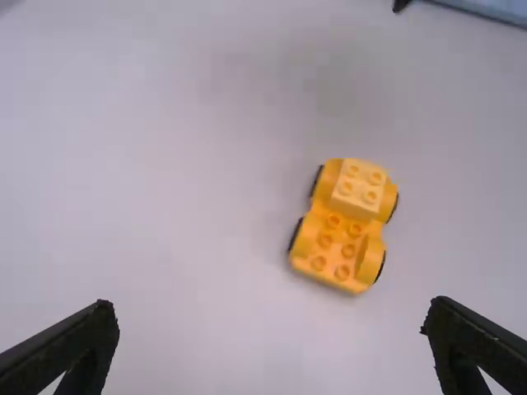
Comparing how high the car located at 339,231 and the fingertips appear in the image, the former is higher.
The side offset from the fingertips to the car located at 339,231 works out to 2 in to the right.
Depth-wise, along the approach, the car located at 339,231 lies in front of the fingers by 4 in.
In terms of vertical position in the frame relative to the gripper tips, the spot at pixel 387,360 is further down.
